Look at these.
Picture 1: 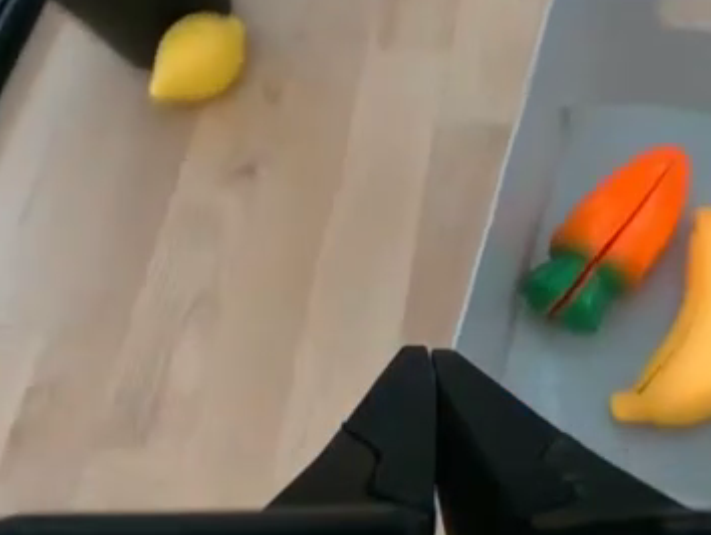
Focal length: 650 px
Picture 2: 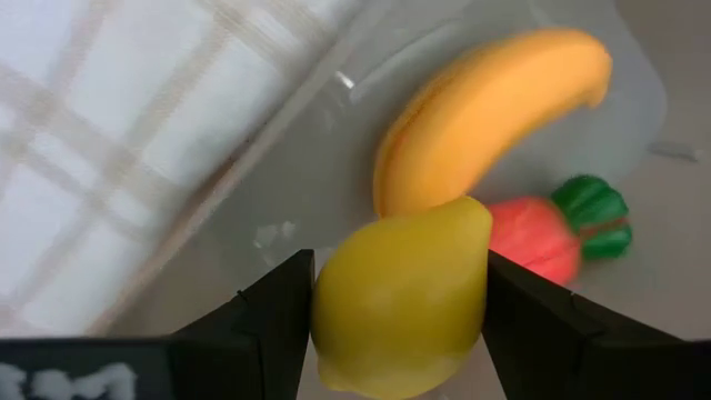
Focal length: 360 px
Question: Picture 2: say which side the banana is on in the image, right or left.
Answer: Right

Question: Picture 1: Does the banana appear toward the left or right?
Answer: Right

